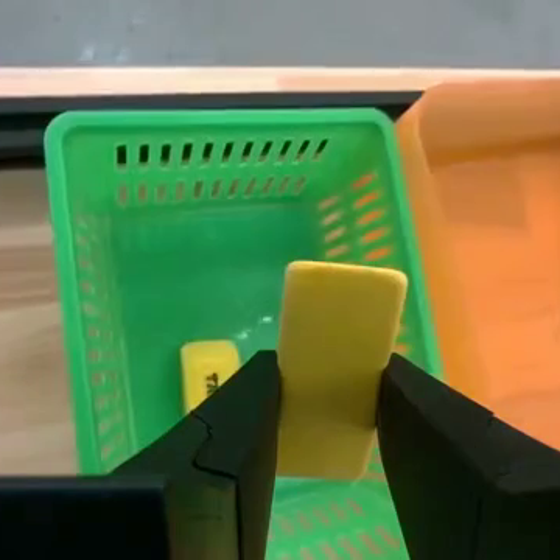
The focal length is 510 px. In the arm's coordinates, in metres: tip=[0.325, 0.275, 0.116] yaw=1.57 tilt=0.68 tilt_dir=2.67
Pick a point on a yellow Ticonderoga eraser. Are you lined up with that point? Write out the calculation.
Yellow Ticonderoga eraser: at (343, 297)
Spot straight below the gripper: (326, 374)
Offset right in the image ~ -0.006 m (as if seen from straight overhead; perspective puts the point's pixel right of the landing spot)
Offset up in the image ~ 0.012 m
Image right, in the arm's axes = (cos(yaw), sin(yaw)) = (cos(1.57), sin(1.57)) = (0.001, 1.000)
Image up, in the arm's axes = (-sin(yaw), cos(yaw)) = (-1.000, 0.001)
Move = offset right * image right + offset up * image up = -0.006 * (0.001, 1.000) + 0.012 * (-1.000, 0.001) = (-0.012, -0.006) m
New position = tip + move = (0.325, 0.275) + (-0.012, -0.006) = (0.313, 0.269) m
Distance to move = sqrt((-0.012)**2 + (-0.006)**2) = 0.013 m
Lined up (within 0.02 m)? 0.013 < 0.02, so yes
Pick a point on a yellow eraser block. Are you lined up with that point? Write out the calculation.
Yellow eraser block: at (210, 360)
Spot straight below the gripper: (326, 374)
Offset right in the image ~ -0.006 m
Offset up in the image ~ 0.012 m
Image right, in the arm's axes = (cos(yaw), sin(yaw)) = (cos(1.57), sin(1.57)) = (0.001, 1.000)
Image up, in the arm's axes = (-sin(yaw), cos(yaw)) = (-1.000, 0.001)
Move = offset right * image right + offset up * image up = -0.006 * (0.001, 1.000) + 0.012 * (-1.000, 0.001) = (-0.012, -0.006) m
New position = tip + move = (0.325, 0.275) + (-0.012, -0.006) = (0.313, 0.269) m
Distance to move = sqrt((-0.012)**2 + (-0.006)**2) = 0.013 m
Lined up (within 0.02 m)? 0.013 < 0.02, so yes
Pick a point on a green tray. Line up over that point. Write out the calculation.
Green tray: at (204, 195)
Spot straight below the gripper: (326, 374)
Offset right in the image ~ -0.012 m
Offset up in the image ~ 0.076 m
Image right, in the arm's axes = (cos(yaw), sin(yaw)) = (cos(1.57), sin(1.57)) = (0.001, 1.000)
Image up, in the arm's axes = (-sin(yaw), cos(yaw)) = (-1.000, 0.001)
Move = offset right * image right + offset up * image up = -0.012 * (0.001, 1.000) + 0.076 * (-1.000, 0.001) = (-0.076, -0.012) m
New position = tip + move = (0.325, 0.275) + (-0.076, -0.012) = (0.249, 0.263) m
Distance to move = sqrt((-0.076)**2 + (-0.012)**2) = 0.077 m
Lined up before moving (within 0.02 m)? 0.077 >= 0.02, so no
